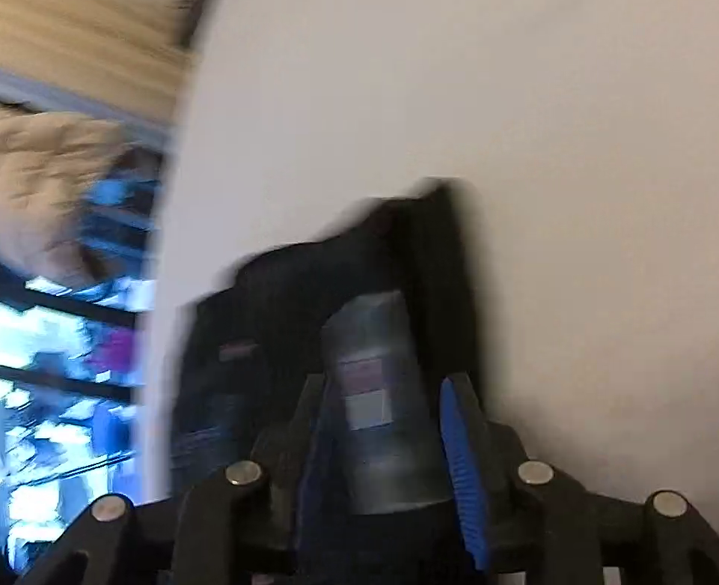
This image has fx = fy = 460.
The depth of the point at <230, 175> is 43.3 cm.
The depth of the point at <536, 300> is 16.0 cm.
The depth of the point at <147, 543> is 6.9 cm.
